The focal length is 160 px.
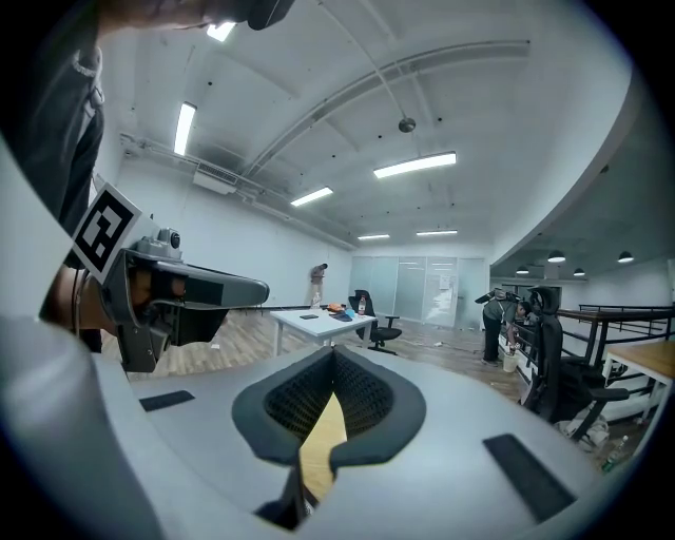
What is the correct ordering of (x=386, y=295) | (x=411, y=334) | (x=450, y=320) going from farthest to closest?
(x=386, y=295) → (x=450, y=320) → (x=411, y=334)

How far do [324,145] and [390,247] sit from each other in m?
4.76

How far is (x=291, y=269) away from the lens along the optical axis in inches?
201.17

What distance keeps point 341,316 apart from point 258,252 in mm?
3651

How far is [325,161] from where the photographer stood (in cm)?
324.0

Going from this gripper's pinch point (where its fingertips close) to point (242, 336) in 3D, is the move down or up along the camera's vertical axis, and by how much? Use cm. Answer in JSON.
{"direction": "down", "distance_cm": 113.1}

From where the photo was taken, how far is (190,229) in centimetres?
288.0

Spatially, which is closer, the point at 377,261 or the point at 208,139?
the point at 208,139

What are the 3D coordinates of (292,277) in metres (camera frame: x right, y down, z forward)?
(-1.437, 0.386, 5.154)

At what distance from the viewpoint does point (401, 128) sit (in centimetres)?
137.9

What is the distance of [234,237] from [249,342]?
2784 mm

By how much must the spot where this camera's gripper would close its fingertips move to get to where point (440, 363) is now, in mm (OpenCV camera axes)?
(1651, 1483, 1921)

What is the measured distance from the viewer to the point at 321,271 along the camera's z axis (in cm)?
580.9

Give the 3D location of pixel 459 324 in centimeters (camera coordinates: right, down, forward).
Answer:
(400.0, 189.0, 426.3)

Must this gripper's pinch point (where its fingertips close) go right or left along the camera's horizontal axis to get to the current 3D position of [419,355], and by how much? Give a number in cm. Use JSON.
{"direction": "right", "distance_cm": 142.6}

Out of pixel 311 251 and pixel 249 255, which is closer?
pixel 249 255

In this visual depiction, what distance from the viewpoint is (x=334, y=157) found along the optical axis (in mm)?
3072

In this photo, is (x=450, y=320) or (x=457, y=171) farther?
(x=450, y=320)

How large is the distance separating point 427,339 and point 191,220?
6.18 m

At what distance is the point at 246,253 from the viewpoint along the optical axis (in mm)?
3983

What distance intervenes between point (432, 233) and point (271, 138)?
15.828ft

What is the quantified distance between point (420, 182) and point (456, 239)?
279.5 centimetres

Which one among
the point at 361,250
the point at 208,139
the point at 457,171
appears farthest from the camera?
the point at 361,250

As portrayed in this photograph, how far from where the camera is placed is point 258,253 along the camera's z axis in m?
4.27

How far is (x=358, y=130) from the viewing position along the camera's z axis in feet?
7.50

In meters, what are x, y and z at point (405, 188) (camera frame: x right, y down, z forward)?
(1.838, -2.069, 3.790)

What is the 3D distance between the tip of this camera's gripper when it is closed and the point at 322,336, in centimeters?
99.4
